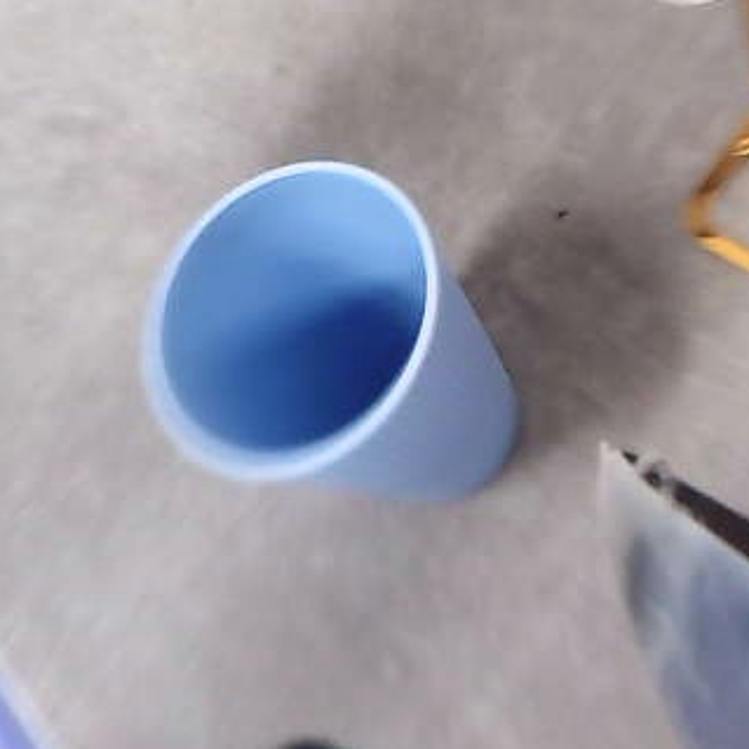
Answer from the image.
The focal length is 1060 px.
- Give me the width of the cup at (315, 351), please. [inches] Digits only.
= 3.7
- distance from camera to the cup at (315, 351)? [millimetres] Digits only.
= 337
